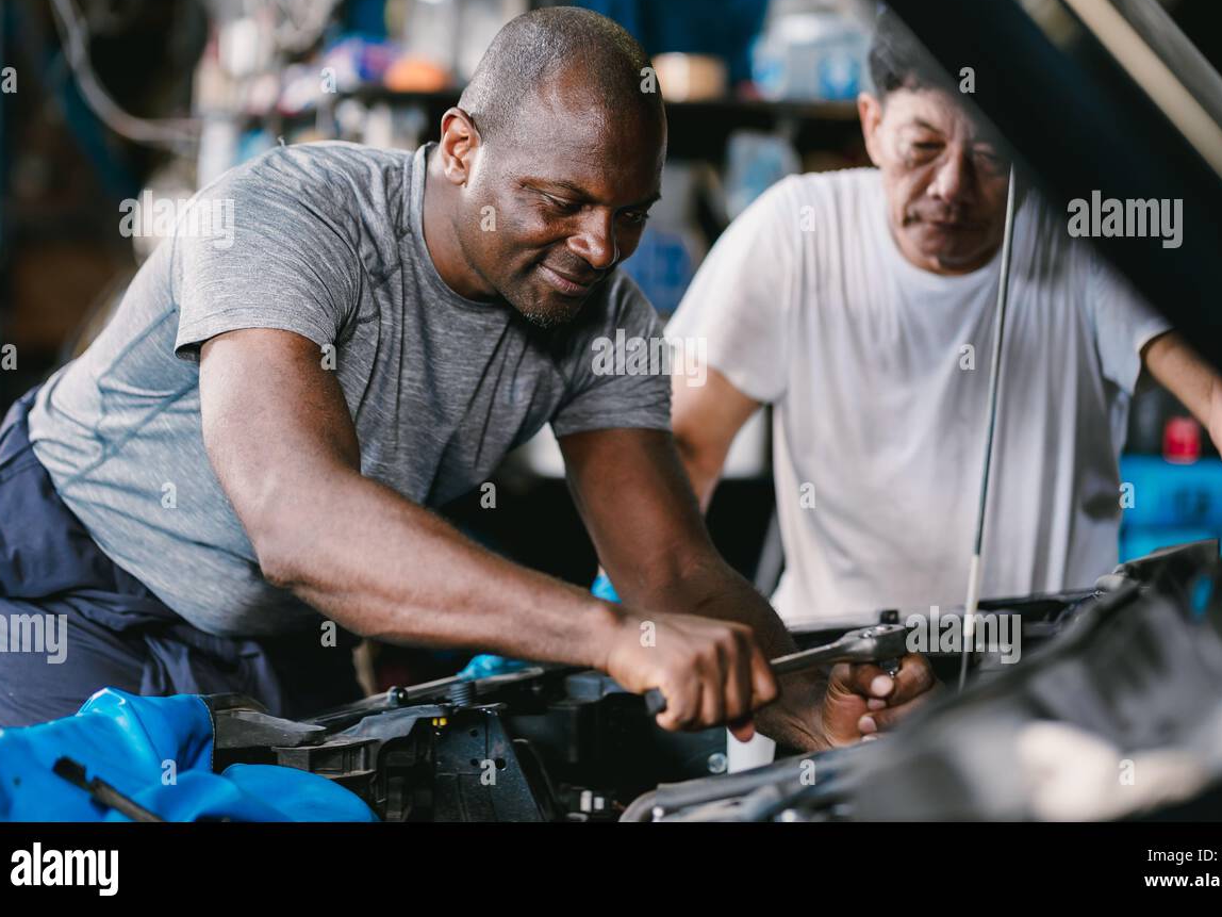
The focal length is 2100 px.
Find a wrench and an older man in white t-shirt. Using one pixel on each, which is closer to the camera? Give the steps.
Wrench: at (828, 654), depth ~ 158.9 cm
Older man in white t-shirt: at (922, 367), depth ~ 225.7 cm
Compare the depths: 158.9 < 225.7
Closer: wrench
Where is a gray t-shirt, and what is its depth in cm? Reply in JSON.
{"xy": [334, 298], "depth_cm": 173.8}
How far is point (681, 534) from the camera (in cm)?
195.2
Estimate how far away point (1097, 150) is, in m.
1.306
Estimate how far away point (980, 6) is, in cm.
129.9
